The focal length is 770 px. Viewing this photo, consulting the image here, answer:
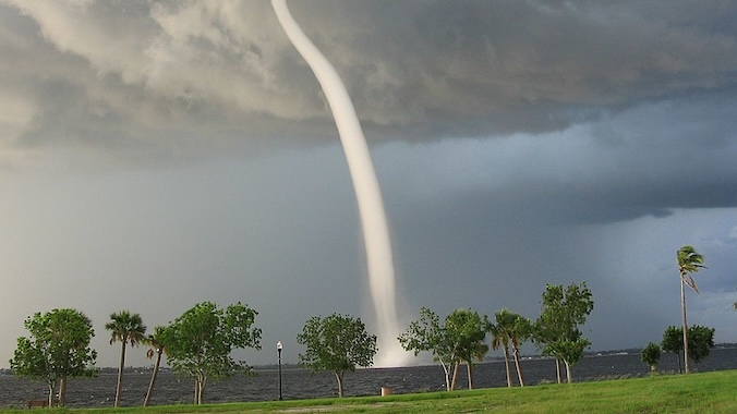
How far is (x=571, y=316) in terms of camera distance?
7394 centimetres

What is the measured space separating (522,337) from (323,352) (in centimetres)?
2071

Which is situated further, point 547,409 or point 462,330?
point 462,330

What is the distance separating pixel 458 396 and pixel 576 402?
13.6 metres

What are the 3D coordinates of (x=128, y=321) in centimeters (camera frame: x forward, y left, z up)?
(7369, 2294, -1098)

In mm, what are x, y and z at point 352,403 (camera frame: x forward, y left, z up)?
(45250, 926, -11531)

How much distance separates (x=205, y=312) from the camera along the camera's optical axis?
66.9 meters

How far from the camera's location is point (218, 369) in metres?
67.0

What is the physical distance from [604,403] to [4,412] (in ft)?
116

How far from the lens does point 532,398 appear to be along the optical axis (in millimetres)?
40219

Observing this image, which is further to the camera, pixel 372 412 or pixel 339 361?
pixel 339 361

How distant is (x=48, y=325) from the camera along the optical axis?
67188 mm

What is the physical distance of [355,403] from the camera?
148 ft

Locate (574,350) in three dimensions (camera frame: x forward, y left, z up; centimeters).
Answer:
(7019, -1868, -1303)

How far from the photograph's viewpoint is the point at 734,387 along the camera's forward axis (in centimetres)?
3822

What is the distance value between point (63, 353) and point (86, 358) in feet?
6.67

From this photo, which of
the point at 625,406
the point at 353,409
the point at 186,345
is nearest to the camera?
the point at 625,406

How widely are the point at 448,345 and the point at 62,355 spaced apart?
36.4 meters

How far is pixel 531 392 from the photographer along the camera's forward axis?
1745 inches

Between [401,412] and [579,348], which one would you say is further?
[579,348]

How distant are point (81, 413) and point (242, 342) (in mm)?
23884

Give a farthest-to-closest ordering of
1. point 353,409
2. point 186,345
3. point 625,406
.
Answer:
point 186,345 → point 353,409 → point 625,406

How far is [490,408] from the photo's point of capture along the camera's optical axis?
117 feet
